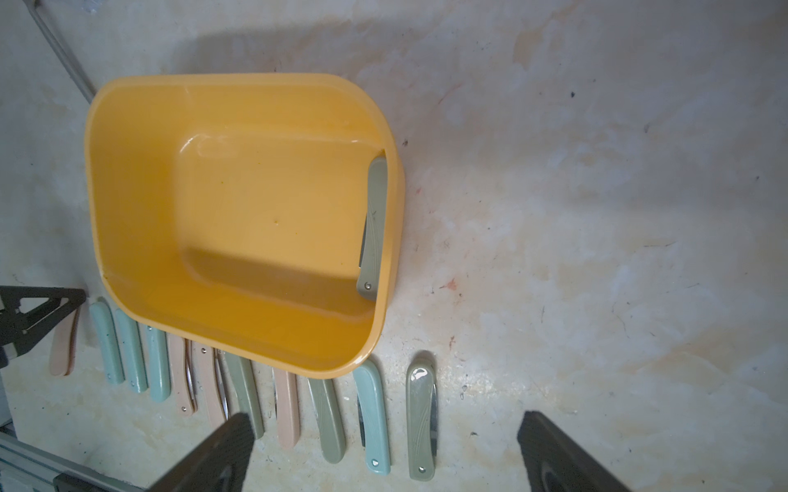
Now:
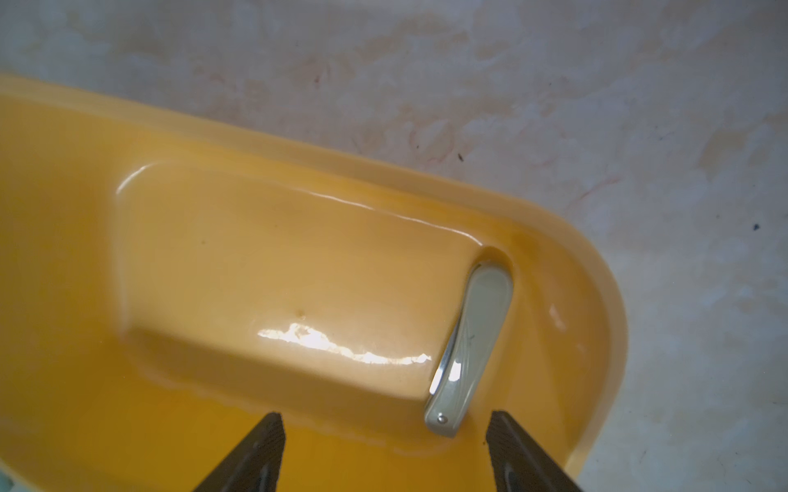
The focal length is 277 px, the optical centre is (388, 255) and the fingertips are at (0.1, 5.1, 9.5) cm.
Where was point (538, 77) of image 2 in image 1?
[395, 32]
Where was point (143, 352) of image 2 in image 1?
[194, 264]
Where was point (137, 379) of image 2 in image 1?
[190, 280]
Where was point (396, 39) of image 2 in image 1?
[313, 34]
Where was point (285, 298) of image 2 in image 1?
[269, 214]
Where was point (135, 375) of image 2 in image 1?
[189, 277]
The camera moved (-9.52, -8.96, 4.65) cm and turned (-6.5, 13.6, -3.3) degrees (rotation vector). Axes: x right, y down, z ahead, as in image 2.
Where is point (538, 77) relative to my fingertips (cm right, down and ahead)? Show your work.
In image 1: (395, 32)
Lens distortion: small
Corrected for the turn = (395, 32) rotated by (6.5, -13.6, 3.3) degrees = (341, -31)
Shift in x = 341 - 538 = -197 px
Pixels from centre = 341 - 388 = -47 px
Depth = (focal length * move right - pixels from centre * move ahead) / shift = (277 * (-9.52) - (-47) * 4.65) / (-197) = (-2637.04 - (-218.55)) / (-197) = -2418.49 / (-197) = 12.3 cm
Right of the camera ~ 6.7 cm
Down from the camera ~ -7.4 cm
Offset = (right, down, depth) - fingertips = (6.7, -7.4, 12.3) - (0.1, 5.1, 9.5) = (6.6, -12.5, 2.8) cm
Is that point where the fingertips would close? no
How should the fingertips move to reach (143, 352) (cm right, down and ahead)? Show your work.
In image 1: (194, 264)
Lens distortion: small
Corrected for the turn = (194, 264) rotated by (6.5, -13.6, 3.3) degrees = (73, 215)
Shift in y = 215 - 352 = -137 px
Pixels from centre = 215 - 255 = -40 px
Depth = (focal length * move down - pixels from centre * move ahead) / shift = (277 * (-8.96) - (-40) * 4.65) / (-137) = (-2481.92 - (-186)) / (-137) = -2295.92 / (-137) = 16.8 cm
Right of the camera ~ -14.9 cm
Down from the camera ~ 5.4 cm
Offset = (right, down, depth) - fingertips = (-14.9, 5.4, 16.8) - (0.1, 5.1, 9.5) = (-15.0, 0.3, 7.3) cm
Is that point where the fingertips would close? no
